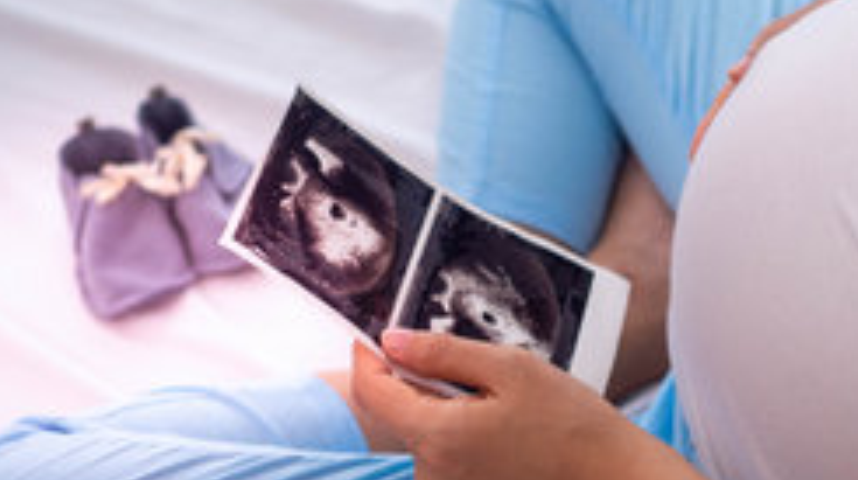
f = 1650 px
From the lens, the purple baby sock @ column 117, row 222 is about 836 mm away.
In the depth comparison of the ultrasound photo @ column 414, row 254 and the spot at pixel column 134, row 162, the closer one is the ultrasound photo @ column 414, row 254.
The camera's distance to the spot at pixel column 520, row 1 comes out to 829 mm.
